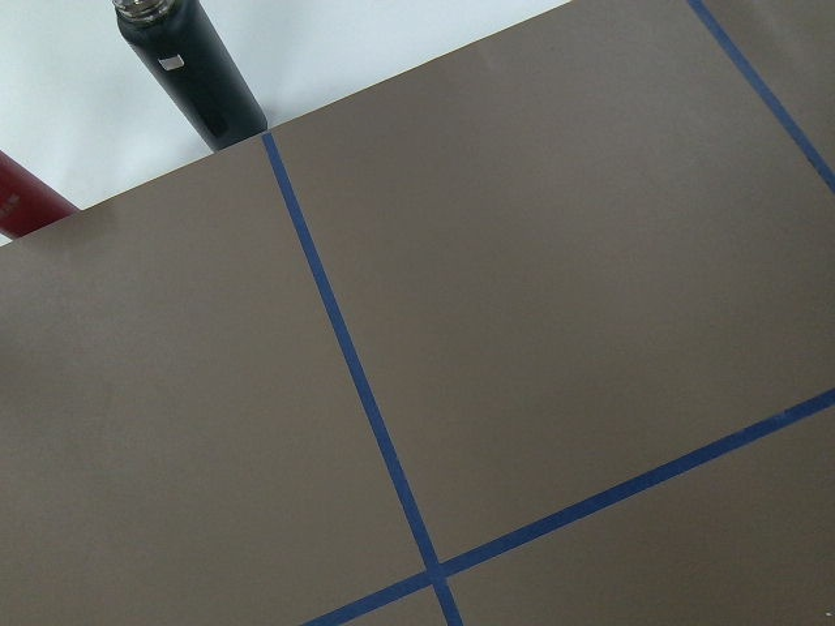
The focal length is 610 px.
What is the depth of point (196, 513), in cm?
45.8
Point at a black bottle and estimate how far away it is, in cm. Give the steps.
Pixel: (172, 35)
Edges: (160, 82), (222, 46)
Apparent span = sqrt((222 - 160)^2 + (82 - 46)^2) = 72 px
Real span: about 6.4 cm
Distance = focal length * real span / apparent span = 610 * 6.4 / 72 = 54.2 cm
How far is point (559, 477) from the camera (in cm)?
43.4
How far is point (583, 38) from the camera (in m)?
0.541
